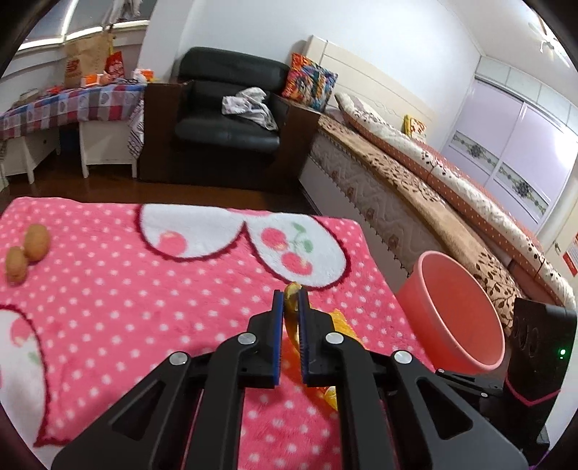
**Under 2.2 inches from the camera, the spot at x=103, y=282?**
No

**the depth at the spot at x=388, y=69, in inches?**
57.1

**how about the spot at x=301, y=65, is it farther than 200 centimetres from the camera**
No

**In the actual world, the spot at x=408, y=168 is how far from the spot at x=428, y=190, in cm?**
19.6

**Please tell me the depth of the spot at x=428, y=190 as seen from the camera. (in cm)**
74.6

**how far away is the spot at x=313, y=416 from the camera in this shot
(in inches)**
4.9

